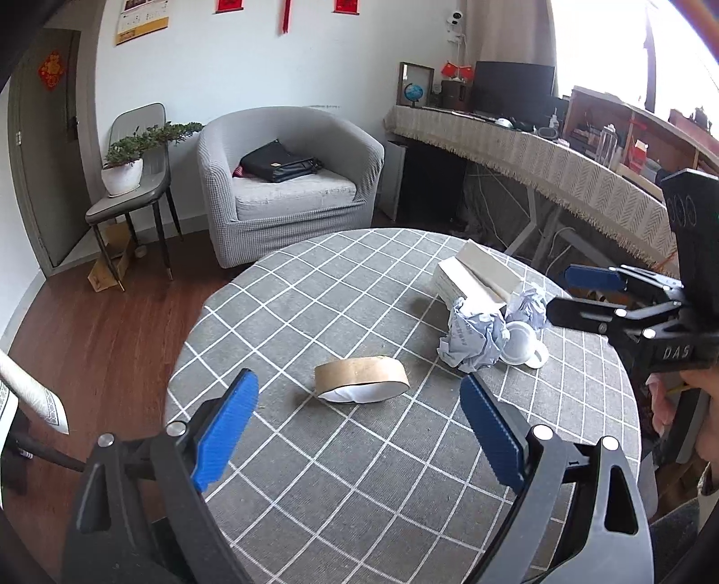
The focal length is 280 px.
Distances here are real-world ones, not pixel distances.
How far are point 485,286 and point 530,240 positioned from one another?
44.13 inches

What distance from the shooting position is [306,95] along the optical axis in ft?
3.821

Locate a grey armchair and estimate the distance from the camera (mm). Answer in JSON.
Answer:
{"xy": [287, 180], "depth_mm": 1026}

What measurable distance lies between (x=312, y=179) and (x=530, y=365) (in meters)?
1.032

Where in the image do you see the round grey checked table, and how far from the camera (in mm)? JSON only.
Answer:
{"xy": [315, 286], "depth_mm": 286}

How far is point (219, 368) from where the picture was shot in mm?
198

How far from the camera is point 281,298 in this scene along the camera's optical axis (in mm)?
267

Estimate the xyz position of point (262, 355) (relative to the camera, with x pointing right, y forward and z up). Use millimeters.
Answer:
(-78, 214, -47)

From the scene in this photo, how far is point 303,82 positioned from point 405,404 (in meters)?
1.555

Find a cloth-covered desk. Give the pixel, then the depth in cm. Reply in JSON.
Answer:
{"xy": [561, 157], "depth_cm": 59.3}

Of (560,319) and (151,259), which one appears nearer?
(560,319)

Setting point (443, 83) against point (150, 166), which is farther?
point (443, 83)

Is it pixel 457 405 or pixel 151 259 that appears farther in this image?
pixel 151 259

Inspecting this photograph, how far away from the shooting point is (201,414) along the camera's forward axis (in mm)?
76

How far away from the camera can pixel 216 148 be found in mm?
769

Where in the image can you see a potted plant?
[130, 157]

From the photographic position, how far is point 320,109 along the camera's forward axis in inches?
48.99

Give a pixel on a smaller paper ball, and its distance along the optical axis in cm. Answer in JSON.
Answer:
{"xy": [529, 306], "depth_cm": 22.3}

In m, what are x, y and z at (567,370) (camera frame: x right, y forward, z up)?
(0.215, 0.215, -0.074)

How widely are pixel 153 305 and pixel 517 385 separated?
1239 mm

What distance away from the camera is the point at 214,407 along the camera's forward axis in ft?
0.264

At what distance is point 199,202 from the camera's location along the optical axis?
51.03 inches

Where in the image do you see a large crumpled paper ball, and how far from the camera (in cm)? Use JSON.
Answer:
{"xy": [471, 338], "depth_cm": 20.0}
